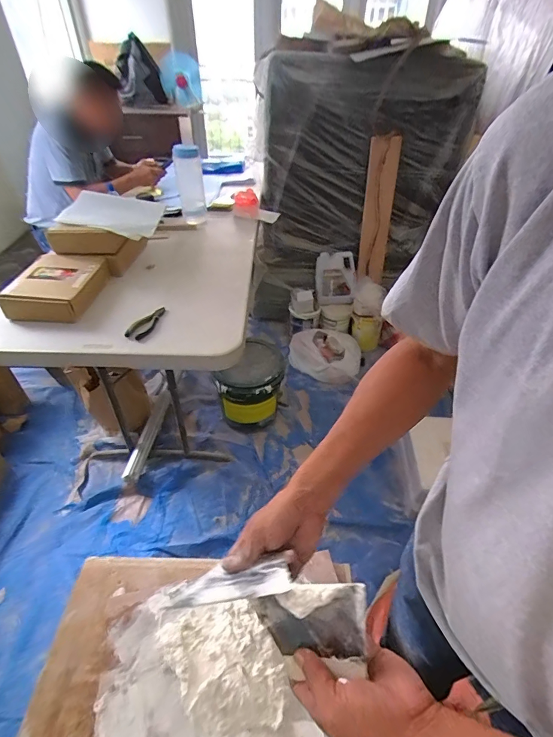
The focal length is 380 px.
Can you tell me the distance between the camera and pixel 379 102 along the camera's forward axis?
4.998 feet

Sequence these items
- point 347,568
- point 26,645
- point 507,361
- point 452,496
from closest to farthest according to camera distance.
point 507,361 < point 452,496 < point 347,568 < point 26,645

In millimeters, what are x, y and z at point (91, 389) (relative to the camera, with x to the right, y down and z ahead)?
(-694, 80, 1444)

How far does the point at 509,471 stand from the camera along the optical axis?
29.6cm

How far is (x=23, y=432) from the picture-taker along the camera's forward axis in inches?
65.18

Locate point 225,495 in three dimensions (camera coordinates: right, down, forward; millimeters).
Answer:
(-198, 499, 1508)

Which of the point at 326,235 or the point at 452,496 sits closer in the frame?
the point at 452,496

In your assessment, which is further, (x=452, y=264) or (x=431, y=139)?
(x=431, y=139)

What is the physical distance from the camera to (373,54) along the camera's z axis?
4.893ft

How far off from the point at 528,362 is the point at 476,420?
0.10m

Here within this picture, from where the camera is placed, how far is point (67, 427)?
1.73 metres

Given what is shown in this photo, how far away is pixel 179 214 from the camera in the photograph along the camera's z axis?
1.60 meters

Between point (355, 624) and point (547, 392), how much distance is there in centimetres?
25.5

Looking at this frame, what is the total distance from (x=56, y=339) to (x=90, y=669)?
76.7 cm

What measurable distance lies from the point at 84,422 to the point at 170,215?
0.99m

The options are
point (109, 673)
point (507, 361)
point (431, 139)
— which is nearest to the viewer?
point (507, 361)

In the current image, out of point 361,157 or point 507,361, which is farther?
point 361,157

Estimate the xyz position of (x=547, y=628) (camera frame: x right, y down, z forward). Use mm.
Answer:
(190, 182, 269)

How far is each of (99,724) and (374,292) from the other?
1.95 m

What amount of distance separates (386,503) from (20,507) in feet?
4.53

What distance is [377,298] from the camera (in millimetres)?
2093

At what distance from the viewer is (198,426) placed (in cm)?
174.6

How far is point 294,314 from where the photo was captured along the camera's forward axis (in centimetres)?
206.5
